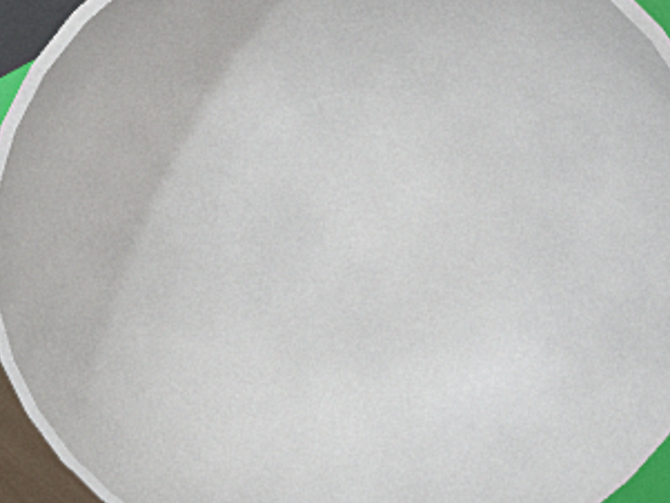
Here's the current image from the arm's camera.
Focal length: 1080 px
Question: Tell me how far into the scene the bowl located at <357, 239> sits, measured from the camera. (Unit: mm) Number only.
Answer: 279

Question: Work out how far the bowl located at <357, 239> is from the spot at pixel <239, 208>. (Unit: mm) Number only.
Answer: 31

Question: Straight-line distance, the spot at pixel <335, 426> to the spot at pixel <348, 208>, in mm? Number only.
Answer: 60

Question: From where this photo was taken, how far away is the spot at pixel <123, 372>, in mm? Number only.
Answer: 273

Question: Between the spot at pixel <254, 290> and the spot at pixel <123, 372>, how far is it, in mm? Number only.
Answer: 40

